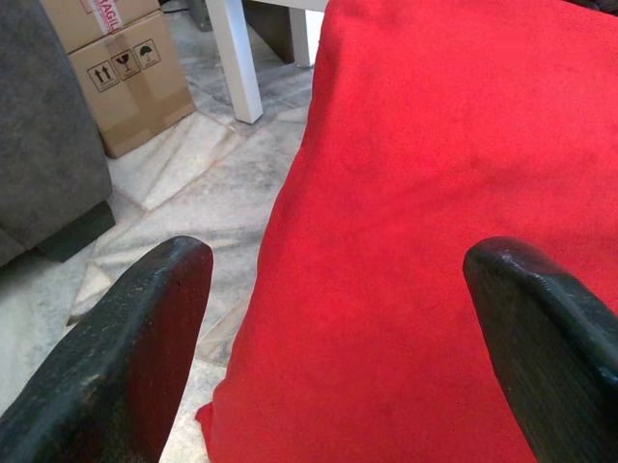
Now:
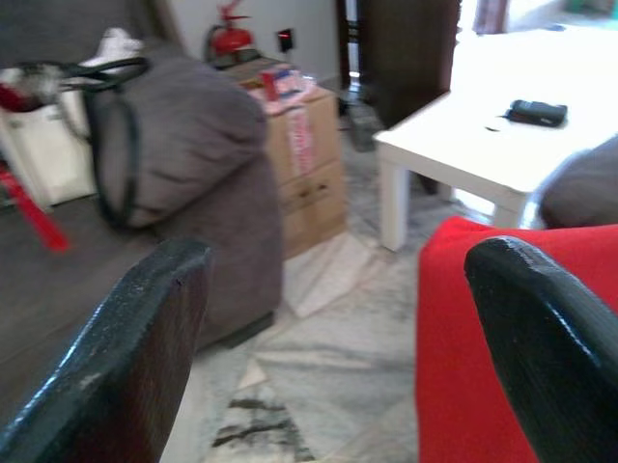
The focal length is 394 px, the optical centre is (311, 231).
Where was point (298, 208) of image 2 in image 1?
[121, 80]
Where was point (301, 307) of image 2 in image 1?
[149, 199]
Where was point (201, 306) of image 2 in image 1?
on the gripper
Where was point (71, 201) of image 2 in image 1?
out of view
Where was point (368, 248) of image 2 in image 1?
[222, 125]
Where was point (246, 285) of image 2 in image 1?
[46, 164]
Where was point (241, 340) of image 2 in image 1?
[74, 247]
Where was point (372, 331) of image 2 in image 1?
[234, 206]
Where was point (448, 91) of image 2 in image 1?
out of view
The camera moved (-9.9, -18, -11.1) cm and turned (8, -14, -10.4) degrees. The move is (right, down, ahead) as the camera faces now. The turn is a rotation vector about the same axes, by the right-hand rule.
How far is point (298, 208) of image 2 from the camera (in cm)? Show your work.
In image 1: (121, 80)
Lens distortion: small
Corrected for the turn = (121, 80) rotated by (-8, 14, 10.4) degrees = (256, 129)
Shift in y = 129 - 208 = -79 px
Pixels from centre = 129 - 231 = -102 px
Depth = (focal length * move down - pixels from centre * move ahead) / shift = (394 * (-18) - (-102) * (-11.1)) / (-79) = (-7092 - 1132.2) / (-79) = -8224.2 / (-79) = 104.1 cm
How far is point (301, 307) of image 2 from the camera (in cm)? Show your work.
In image 1: (149, 199)
Lens distortion: small
Corrected for the turn = (149, 199) rotated by (-8, 14, 10.4) degrees = (256, 236)
Shift in y = 236 - 307 = -71 px
Pixels from centre = 236 - 231 = 5 px
Depth = (focal length * move down - pixels from centre * move ahead) / shift = (394 * (-18) - 5 * (-11.1)) / (-71) = (-7092 - (-55.5)) / (-71) = -7036.5 / (-71) = 99.1 cm
